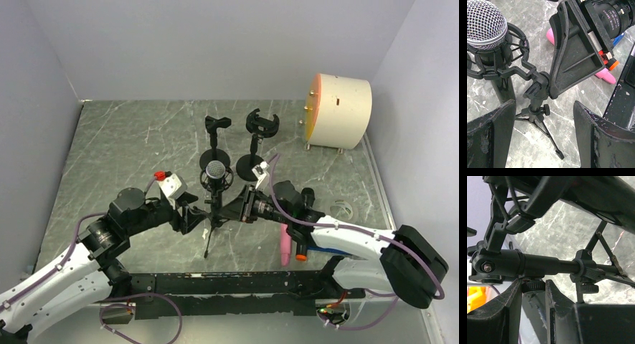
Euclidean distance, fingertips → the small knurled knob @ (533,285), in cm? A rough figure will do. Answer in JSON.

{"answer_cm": 1}

